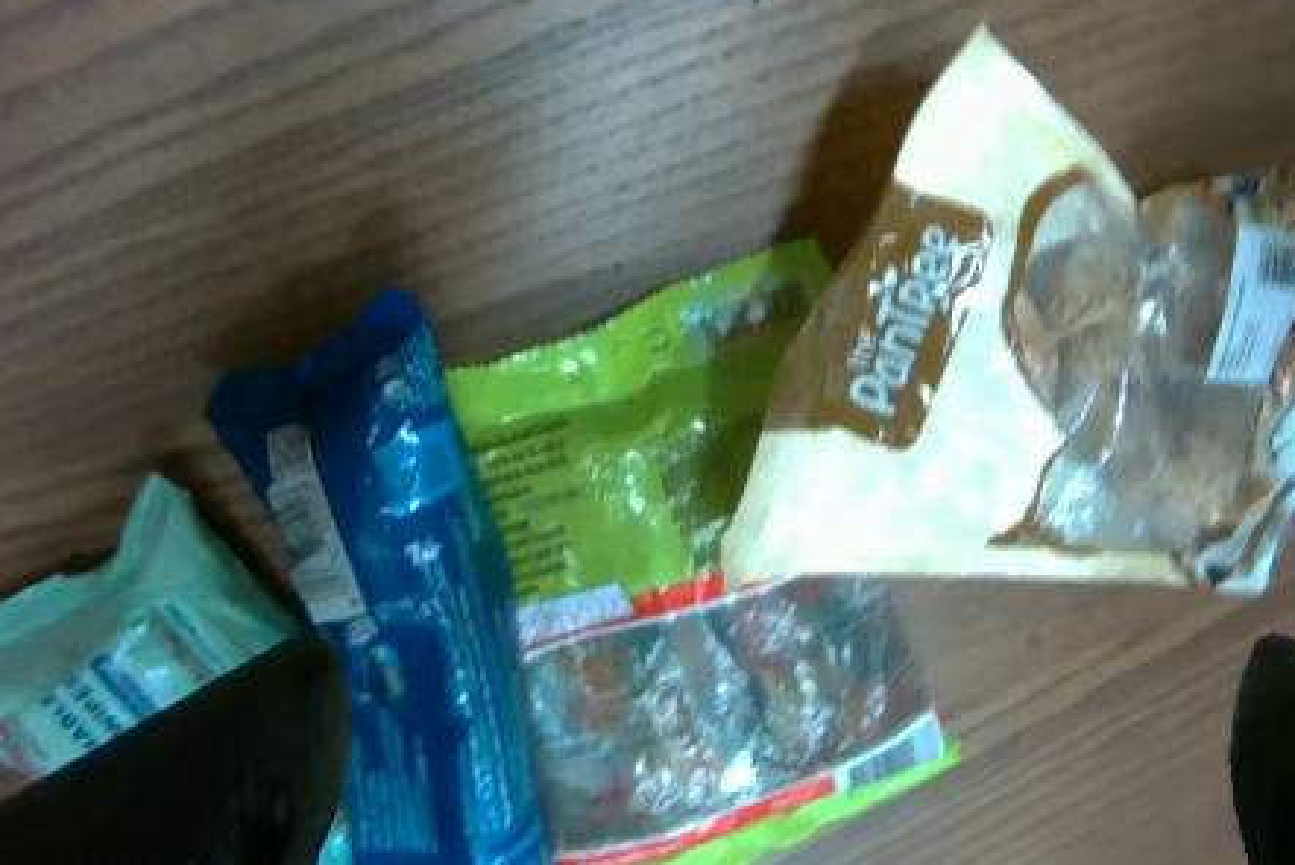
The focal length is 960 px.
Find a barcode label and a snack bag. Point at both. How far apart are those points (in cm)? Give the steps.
Barcode label: pixel (1273, 265), depth ≈ 29.5 cm
Snack bag: pixel (1070, 365), depth ≈ 27.7 cm
Gap across the image ≈ 7.6 cm
Depth gap = 29.5 − 27.7 = 1.8 cm
Straight-line distance = √(gap across the image² + depth gap²) = √(7.6² + 1.8²) = 7.8 cm
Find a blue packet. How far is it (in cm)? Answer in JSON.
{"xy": [335, 423], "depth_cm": 22.3}
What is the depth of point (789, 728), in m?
0.28
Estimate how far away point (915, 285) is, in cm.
25.1
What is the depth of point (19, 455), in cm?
24.0
